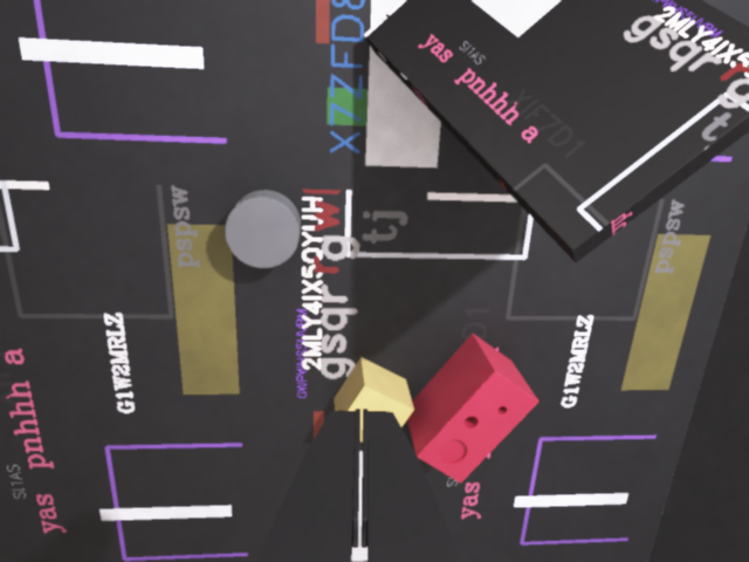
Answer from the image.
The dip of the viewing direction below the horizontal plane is 69°.
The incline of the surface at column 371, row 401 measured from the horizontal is 0°.
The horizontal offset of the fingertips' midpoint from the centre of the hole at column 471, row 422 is 0.15 meters.
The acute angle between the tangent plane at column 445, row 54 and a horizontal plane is 49°.
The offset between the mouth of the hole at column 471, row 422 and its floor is 0.01 meters.
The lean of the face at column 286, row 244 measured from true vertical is 90°.
